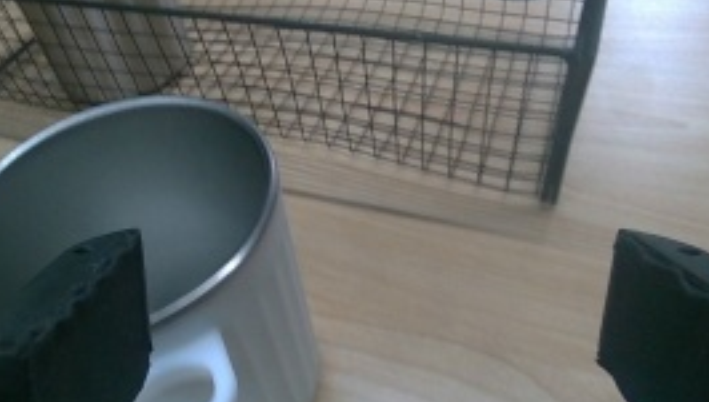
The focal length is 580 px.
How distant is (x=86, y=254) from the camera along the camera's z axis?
0.264 feet

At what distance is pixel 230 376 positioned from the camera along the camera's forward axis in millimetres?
123

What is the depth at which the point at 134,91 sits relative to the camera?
1.138 feet

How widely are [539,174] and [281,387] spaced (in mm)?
166

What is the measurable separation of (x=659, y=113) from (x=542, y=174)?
7.5cm

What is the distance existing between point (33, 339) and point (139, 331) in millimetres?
24

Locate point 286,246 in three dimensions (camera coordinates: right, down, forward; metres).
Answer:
(-0.018, 0.012, 0.150)

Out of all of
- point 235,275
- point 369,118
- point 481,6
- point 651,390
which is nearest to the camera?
point 651,390

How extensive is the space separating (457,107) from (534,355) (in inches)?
5.82

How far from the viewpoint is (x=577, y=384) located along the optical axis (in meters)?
0.206

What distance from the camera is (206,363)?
124 mm

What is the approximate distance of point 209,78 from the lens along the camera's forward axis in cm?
36.1

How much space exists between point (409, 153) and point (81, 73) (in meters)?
0.198

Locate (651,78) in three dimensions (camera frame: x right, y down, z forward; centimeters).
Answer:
(15.7, -6.5, 31.8)

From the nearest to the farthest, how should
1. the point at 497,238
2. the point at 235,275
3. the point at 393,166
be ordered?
the point at 235,275, the point at 497,238, the point at 393,166

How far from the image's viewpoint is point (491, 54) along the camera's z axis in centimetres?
34.9

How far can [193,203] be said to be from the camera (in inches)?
7.36

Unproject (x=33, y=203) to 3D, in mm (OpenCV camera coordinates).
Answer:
(-95, 1, 166)

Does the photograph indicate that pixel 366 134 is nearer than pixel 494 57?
Yes

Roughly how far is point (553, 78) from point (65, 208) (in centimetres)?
25.8

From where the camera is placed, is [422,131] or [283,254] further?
[422,131]

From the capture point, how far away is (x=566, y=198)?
0.266 m

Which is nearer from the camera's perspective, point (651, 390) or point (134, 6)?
point (651, 390)
